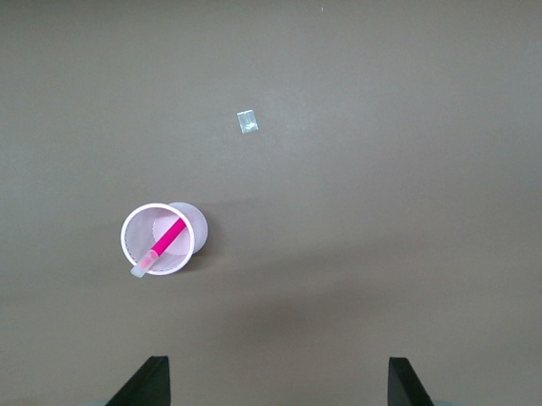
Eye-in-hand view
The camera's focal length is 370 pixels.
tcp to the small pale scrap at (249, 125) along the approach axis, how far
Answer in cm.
Close to 38.5 centimetres.
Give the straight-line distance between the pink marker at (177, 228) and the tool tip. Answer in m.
I'd put it at 0.372 metres.
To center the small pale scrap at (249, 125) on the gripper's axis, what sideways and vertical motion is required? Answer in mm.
The gripper should go 70 millimetres to the left and 173 millimetres up.
